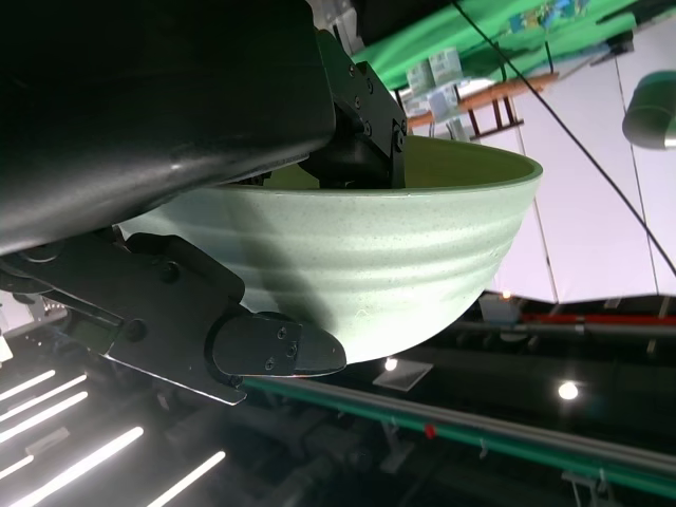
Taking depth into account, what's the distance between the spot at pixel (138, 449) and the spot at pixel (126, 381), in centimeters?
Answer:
About 148.9 centimeters.
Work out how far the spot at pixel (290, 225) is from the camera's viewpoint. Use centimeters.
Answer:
About 12.5 centimeters.
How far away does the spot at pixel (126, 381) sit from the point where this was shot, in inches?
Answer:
About 220.1 inches.
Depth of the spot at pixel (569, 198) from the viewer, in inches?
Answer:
About 68.6 inches.
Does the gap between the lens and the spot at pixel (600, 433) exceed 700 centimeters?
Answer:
Nope.
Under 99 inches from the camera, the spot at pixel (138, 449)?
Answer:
Nope.
